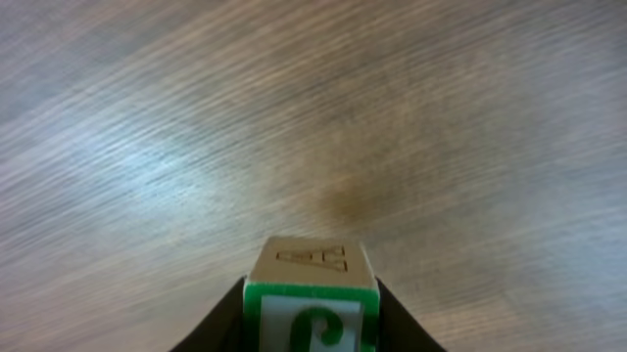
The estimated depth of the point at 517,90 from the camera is 4.0 inches.
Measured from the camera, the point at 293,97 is 4.4 inches away.
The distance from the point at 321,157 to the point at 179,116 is 2.2 inches.
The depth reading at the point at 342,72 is 4.2 inches.
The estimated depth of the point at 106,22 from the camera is 4.4 inches.
